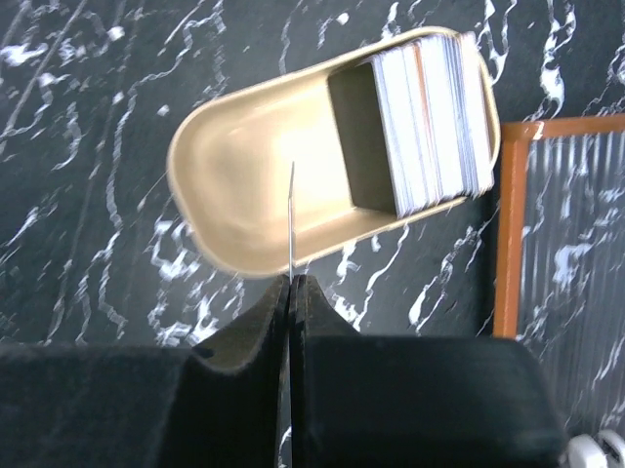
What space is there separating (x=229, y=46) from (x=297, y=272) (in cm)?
15.3

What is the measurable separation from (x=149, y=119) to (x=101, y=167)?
1.69 inches

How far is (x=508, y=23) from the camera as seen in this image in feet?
0.845

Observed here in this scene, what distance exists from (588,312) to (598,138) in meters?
0.144

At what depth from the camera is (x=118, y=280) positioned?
25.6 cm

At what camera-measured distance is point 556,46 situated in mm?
267

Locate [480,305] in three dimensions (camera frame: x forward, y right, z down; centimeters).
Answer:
(30.8, 13.5, 5.5)

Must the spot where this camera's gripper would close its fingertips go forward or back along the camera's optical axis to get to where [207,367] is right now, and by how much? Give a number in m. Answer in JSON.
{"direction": "back", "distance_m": 0.107}

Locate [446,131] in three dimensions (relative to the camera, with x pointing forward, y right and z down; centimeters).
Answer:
(20.4, 7.1, -5.7)

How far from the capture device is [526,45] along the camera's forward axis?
26.3cm

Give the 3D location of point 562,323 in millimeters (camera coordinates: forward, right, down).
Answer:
(321, 211, 72)

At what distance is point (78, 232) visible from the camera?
0.245 metres

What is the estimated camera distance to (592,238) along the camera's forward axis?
30.7 cm

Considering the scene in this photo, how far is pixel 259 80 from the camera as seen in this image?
0.790ft

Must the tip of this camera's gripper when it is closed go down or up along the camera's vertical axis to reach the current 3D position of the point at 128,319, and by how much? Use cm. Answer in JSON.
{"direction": "down", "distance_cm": 4.0}

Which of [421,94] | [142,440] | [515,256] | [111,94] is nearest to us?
[142,440]

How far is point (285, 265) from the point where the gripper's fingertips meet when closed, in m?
0.097

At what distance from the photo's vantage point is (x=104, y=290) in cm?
25.6

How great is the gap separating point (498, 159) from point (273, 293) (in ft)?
0.756

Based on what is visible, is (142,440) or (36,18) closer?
(142,440)

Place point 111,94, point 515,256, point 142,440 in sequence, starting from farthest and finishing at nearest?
point 515,256 > point 111,94 > point 142,440

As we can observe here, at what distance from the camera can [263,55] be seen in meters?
0.238

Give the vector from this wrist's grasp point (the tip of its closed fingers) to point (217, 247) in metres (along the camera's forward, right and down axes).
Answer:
(0.084, -0.050, -0.011)

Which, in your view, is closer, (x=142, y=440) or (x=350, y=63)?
(x=142, y=440)

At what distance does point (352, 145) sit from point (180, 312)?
0.536 feet

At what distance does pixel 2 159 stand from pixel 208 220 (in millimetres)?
127
